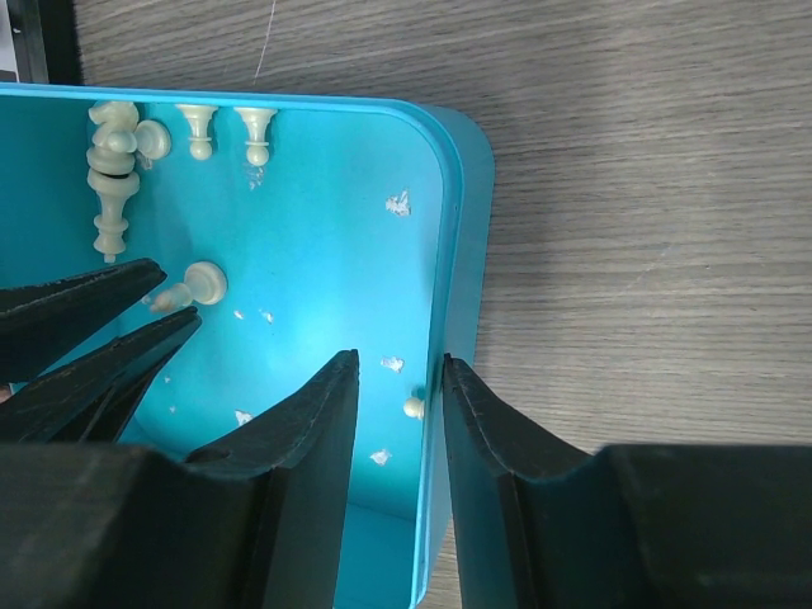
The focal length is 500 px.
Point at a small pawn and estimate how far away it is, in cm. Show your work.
Pixel: (204, 286)
Opposite edges: (163, 291), (226, 279)
Size in pixels = √((226 - 163)² + (291 - 279)²) = 64 px
Actual size ≈ 2.7 cm
Distance from the camera = focal length · actual size / size in pixels = 500 · 2.7 / 64 = 21.1 cm
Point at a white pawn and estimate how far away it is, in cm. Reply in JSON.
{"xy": [255, 117], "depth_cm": 18.3}
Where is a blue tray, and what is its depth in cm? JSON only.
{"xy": [331, 272], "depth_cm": 20.5}
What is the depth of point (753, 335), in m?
0.166
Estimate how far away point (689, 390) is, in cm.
17.9
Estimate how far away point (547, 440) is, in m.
0.083
